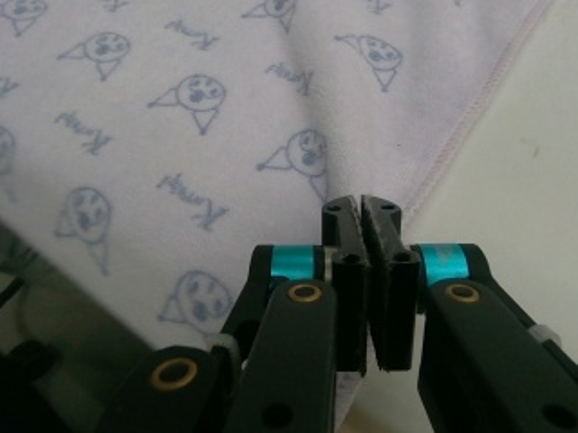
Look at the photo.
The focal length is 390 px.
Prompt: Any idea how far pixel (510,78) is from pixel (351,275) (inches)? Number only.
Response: 4.5

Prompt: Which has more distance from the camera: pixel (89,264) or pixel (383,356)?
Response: pixel (89,264)

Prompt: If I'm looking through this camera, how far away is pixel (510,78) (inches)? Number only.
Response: 5.5

